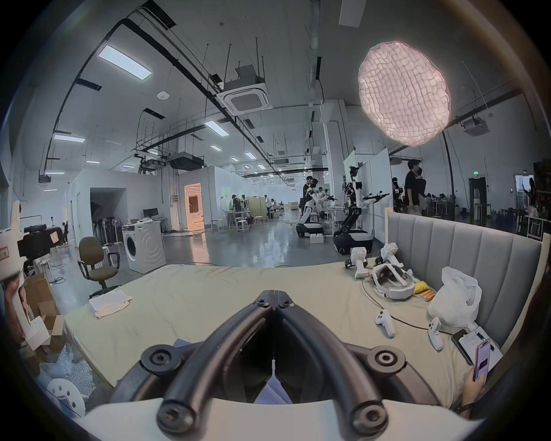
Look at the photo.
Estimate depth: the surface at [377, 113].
1.015 m
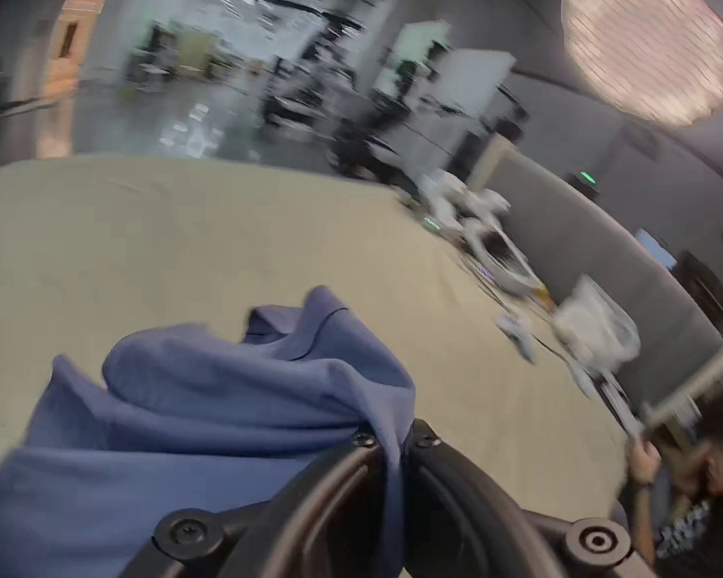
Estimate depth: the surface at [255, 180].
0.668 m
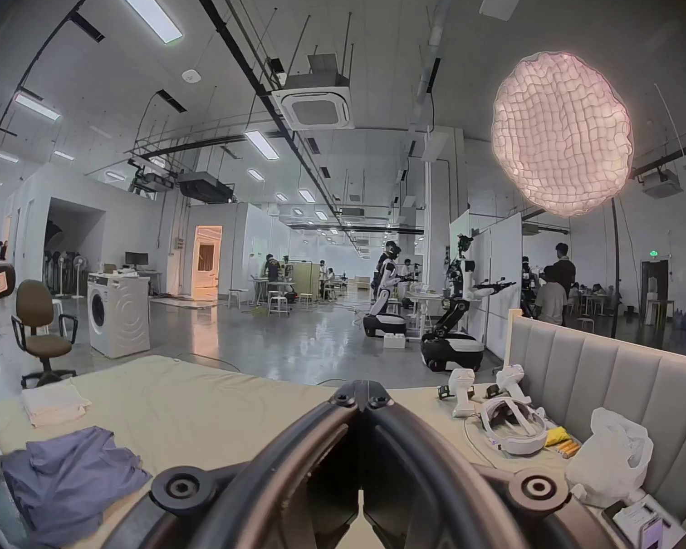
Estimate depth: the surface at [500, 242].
2.883 m
